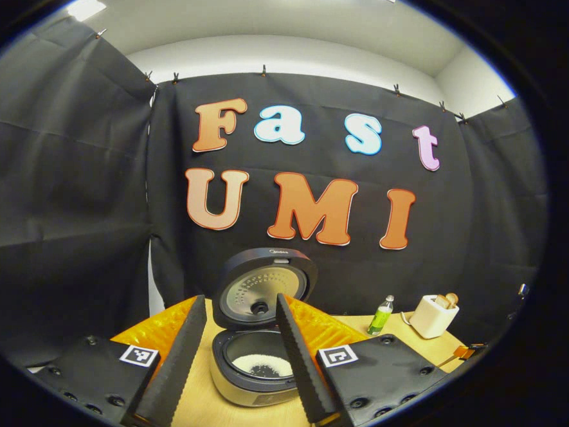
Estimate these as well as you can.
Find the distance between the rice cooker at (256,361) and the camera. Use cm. 40.5 cm
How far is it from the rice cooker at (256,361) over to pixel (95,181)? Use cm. 92.2 cm
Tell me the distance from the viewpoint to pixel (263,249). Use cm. 40.9 cm
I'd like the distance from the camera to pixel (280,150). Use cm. 91.5 cm
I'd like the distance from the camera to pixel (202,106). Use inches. 35.9 in
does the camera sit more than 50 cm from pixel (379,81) yes
